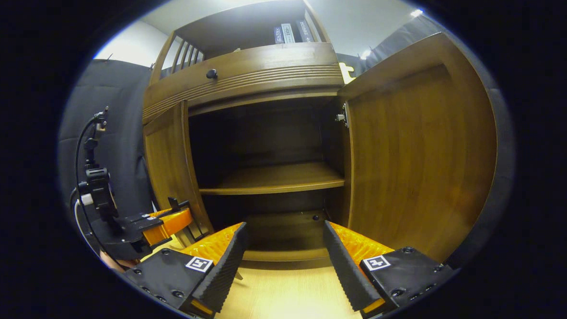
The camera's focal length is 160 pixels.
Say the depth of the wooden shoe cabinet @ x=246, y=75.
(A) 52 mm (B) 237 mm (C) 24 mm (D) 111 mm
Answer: (B) 237 mm
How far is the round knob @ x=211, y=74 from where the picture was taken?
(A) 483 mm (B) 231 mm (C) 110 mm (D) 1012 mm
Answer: (B) 231 mm
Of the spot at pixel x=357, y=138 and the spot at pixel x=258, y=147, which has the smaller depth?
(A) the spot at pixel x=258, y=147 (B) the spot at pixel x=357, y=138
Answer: (B) the spot at pixel x=357, y=138
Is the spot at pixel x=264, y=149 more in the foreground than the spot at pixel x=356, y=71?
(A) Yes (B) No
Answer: (A) Yes
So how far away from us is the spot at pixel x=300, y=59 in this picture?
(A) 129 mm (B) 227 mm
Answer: (B) 227 mm
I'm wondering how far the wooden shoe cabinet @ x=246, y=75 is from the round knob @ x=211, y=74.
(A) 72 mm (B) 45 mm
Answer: (A) 72 mm
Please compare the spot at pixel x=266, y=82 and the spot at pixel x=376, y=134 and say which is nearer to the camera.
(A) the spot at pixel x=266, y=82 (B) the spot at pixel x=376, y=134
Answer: (B) the spot at pixel x=376, y=134
